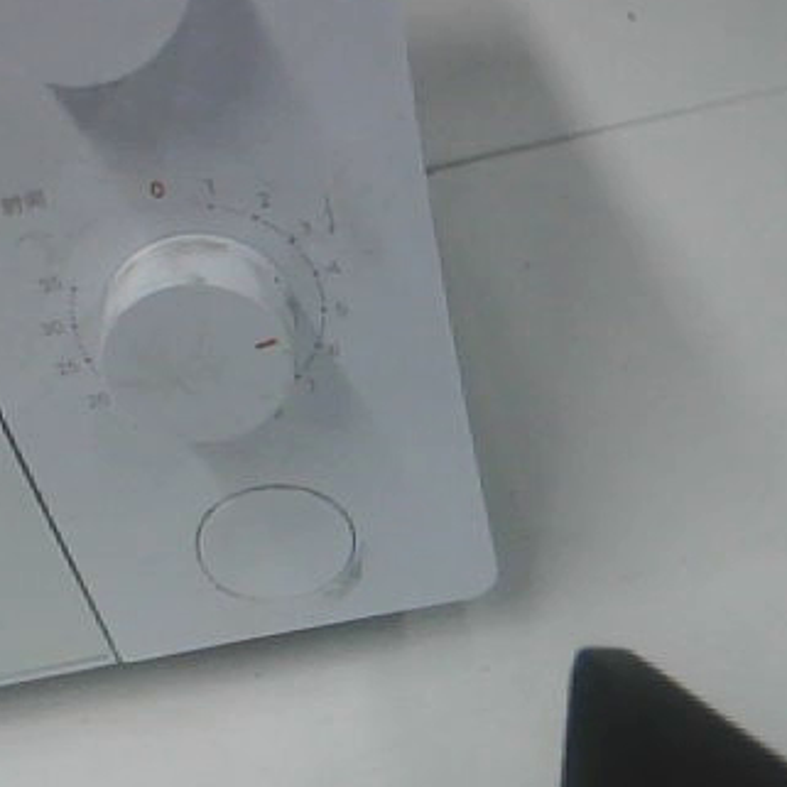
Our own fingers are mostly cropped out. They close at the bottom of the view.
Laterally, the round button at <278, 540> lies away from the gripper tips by 1.7 cm right.
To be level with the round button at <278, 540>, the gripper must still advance 14.0 cm.
